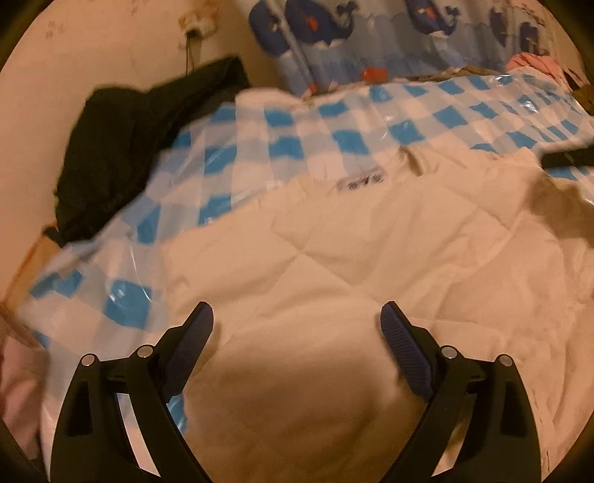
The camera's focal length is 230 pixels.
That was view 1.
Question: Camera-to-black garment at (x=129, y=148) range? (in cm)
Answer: Approximately 35.8 centimeters.

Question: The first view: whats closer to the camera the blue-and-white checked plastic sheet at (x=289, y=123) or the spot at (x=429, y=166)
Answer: The spot at (x=429, y=166).

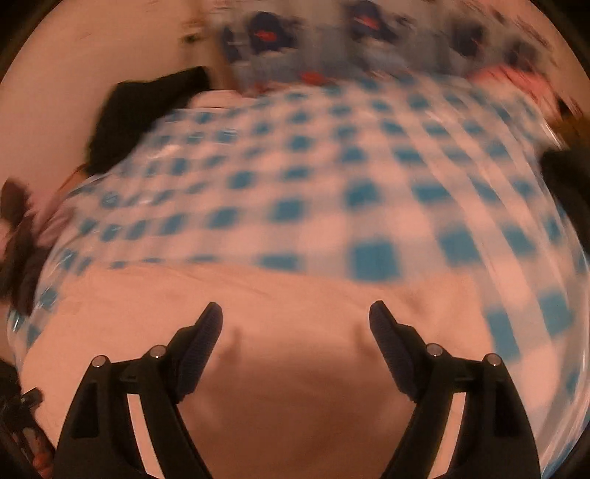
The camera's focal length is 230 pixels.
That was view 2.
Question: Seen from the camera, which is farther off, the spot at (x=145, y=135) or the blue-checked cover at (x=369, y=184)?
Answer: The spot at (x=145, y=135).

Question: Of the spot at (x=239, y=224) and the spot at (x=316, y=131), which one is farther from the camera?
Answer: The spot at (x=316, y=131).

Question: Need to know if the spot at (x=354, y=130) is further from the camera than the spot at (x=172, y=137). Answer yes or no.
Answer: No.

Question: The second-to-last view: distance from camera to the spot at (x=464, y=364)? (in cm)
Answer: Approximately 6.4 centimeters.

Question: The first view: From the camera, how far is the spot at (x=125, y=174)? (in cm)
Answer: Approximately 34.9 centimeters.

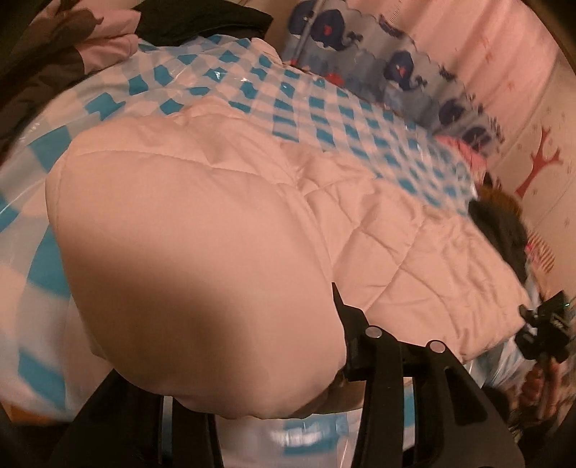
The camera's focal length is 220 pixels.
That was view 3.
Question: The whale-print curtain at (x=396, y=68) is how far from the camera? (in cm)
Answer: Approximately 75.2 centimeters.

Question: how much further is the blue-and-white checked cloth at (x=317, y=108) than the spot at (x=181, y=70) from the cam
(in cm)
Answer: Approximately 24.3 centimeters.

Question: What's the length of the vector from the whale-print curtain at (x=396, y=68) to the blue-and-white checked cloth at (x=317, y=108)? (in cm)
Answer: Approximately 61.4 centimeters.

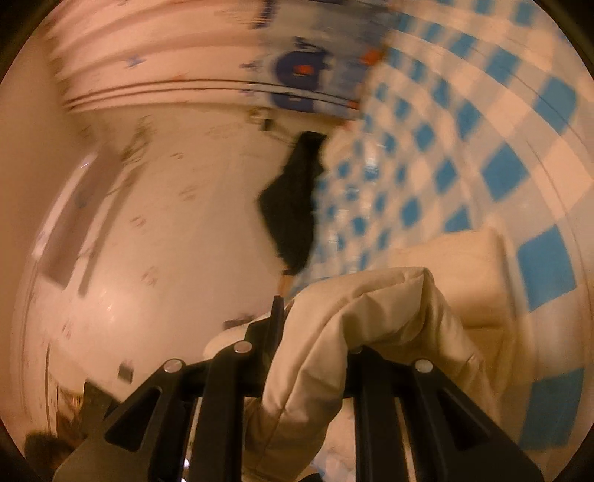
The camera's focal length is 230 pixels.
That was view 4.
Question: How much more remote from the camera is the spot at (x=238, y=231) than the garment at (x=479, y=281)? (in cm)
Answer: Approximately 98.1 centimeters.

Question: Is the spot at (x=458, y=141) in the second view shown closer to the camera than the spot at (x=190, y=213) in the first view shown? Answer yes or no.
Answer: No.

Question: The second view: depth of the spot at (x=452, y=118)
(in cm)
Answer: Approximately 39.0 centimeters.

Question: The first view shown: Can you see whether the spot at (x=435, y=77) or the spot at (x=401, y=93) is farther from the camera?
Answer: The spot at (x=435, y=77).

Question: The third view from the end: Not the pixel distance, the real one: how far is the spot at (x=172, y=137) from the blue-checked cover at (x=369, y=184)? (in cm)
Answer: Approximately 61.9 centimeters.

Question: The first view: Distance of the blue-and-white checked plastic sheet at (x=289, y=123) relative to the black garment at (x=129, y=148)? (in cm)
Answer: Approximately 34.1 centimeters.

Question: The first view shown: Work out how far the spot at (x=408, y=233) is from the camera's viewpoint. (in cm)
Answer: Approximately 19.3 centimeters.

